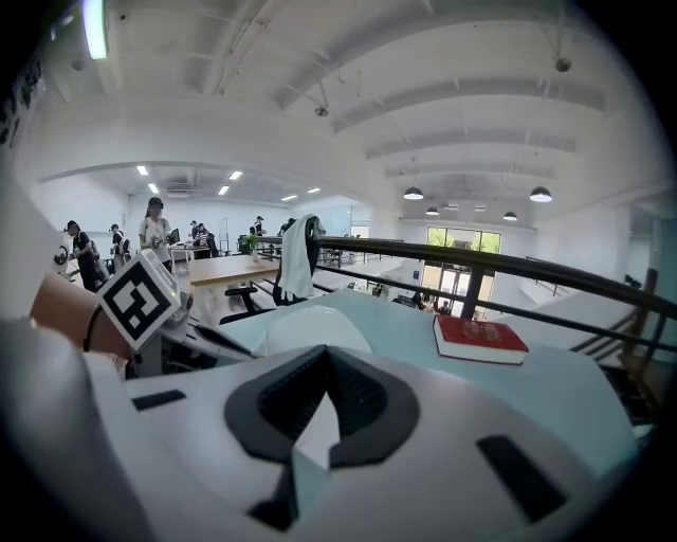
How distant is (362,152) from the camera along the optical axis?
4124mm

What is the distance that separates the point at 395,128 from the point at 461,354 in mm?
4570

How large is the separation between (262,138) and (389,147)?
10.899 ft

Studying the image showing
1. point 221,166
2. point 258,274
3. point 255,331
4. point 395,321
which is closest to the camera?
point 255,331

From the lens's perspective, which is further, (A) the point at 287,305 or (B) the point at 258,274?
(B) the point at 258,274

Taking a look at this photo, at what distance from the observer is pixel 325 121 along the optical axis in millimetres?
2766

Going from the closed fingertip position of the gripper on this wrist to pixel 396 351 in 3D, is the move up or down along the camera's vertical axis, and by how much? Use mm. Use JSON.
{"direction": "down", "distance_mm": 167}

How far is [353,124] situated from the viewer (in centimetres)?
282.9

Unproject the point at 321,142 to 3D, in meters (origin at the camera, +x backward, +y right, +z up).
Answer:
(-3.150, -0.293, 2.984)

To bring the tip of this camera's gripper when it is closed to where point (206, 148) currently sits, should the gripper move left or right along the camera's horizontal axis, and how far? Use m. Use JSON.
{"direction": "left", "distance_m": 1.940}

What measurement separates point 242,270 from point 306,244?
28.93 inches

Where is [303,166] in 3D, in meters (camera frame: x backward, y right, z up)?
(-3.009, -0.645, 2.184)

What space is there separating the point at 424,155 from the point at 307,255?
4977 millimetres

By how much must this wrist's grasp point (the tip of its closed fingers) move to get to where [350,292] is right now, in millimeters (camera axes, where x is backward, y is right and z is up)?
(-736, 98, -68)

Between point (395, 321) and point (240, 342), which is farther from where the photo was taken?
point (395, 321)

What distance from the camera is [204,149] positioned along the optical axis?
5.529 feet

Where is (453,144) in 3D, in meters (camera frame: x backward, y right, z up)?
(-2.738, 2.908, 3.054)

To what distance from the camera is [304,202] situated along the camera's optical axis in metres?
5.372

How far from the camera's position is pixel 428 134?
2899mm

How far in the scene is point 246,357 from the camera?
182mm

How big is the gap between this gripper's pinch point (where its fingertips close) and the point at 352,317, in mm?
495

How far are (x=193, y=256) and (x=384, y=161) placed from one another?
633.2 cm

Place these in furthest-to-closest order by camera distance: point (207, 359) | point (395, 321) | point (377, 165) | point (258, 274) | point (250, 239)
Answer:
point (377, 165) → point (250, 239) → point (258, 274) → point (395, 321) → point (207, 359)

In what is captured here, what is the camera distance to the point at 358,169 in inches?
163.40

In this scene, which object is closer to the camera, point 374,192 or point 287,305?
point 287,305

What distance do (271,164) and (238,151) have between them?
63.8cm

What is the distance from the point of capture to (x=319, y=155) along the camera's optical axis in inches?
126.83
